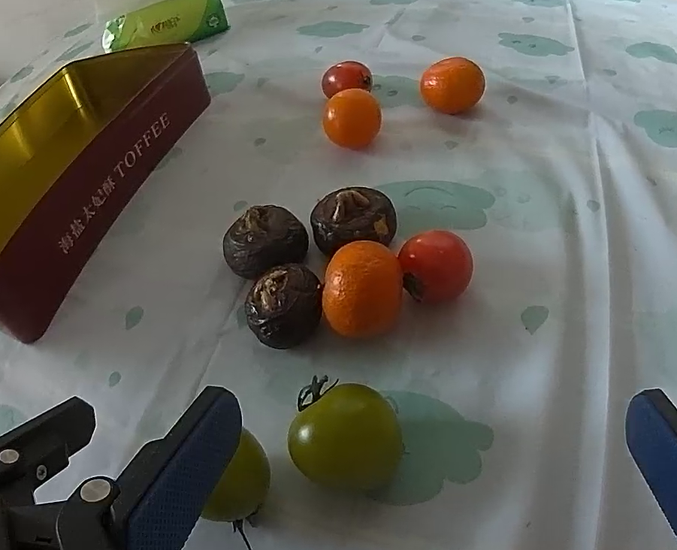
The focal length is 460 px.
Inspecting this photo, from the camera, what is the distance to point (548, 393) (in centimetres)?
15.9

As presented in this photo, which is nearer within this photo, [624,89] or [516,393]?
[516,393]

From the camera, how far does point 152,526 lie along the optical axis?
74 mm

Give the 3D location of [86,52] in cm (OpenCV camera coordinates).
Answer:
(-36.6, -29.3, 52.2)

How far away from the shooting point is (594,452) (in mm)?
141

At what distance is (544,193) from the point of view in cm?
22.2

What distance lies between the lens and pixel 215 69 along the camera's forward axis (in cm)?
37.7

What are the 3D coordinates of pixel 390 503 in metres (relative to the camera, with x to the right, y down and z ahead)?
(0.015, 0.080, 0.148)

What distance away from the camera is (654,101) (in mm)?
262

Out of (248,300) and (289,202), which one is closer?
(248,300)

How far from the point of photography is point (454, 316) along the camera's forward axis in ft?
0.619

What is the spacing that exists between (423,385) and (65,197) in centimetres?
21.1

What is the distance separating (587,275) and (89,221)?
270 millimetres

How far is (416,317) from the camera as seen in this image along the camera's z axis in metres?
0.192

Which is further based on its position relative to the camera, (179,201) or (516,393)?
(179,201)

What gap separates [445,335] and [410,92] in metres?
0.192

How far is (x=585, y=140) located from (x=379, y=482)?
8.96 inches

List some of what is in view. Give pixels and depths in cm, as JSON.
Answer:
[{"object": "fruits", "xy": [355, 266], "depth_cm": 16.7}]
